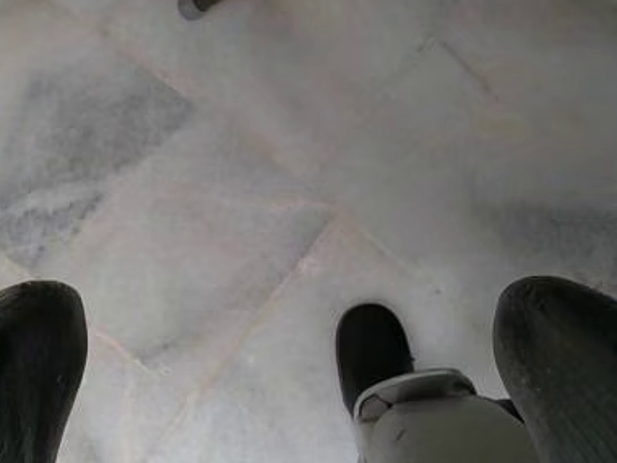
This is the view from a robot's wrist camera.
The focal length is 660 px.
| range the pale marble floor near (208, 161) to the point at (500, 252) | 0.304 metres |
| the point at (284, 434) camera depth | 0.653 metres |
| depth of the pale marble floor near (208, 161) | 0.676 metres |
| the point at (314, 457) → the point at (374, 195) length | 0.267 metres |
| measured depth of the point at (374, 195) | 0.669 metres |
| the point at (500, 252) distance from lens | 0.664 metres |
